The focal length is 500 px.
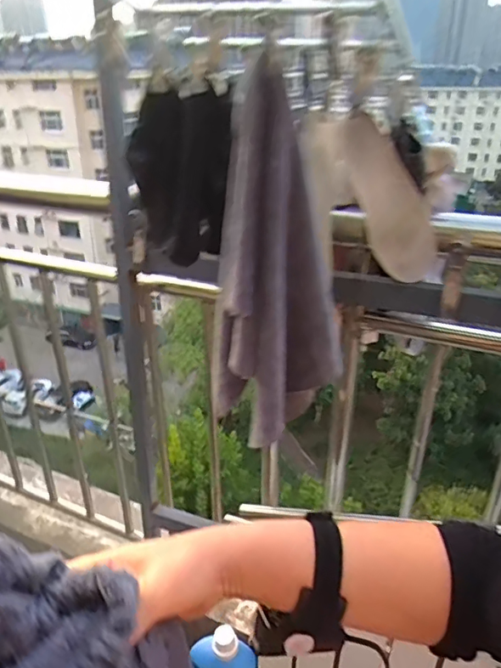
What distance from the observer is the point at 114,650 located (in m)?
0.28

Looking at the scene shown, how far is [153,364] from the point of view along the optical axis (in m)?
1.03

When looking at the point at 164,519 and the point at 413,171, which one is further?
the point at 164,519

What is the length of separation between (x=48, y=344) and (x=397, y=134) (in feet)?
3.19

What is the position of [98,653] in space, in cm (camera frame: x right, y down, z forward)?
(-8.6, 18.2, 28.3)

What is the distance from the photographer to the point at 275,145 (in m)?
0.49

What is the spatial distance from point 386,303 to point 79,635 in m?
0.55

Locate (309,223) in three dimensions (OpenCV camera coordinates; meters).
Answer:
(0.061, -0.114, 0.515)

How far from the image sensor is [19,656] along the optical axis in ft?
0.91

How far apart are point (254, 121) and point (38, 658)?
451mm

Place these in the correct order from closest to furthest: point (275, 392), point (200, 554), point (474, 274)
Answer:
1. point (200, 554)
2. point (275, 392)
3. point (474, 274)

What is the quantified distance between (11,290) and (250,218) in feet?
2.99

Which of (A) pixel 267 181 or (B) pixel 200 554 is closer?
(B) pixel 200 554

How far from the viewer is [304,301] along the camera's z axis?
1.804 feet

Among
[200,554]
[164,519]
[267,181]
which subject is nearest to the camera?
[200,554]

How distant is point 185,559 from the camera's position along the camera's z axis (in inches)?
13.35

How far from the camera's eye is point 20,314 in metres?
1.21

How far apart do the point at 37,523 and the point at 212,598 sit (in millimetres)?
1387

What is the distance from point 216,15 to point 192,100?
11.1cm

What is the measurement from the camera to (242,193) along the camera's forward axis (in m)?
0.50

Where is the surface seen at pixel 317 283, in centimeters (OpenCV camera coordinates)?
(7.3, -5.5, 54.3)

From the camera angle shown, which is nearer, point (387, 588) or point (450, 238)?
point (387, 588)

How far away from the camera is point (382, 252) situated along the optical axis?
2.278 feet
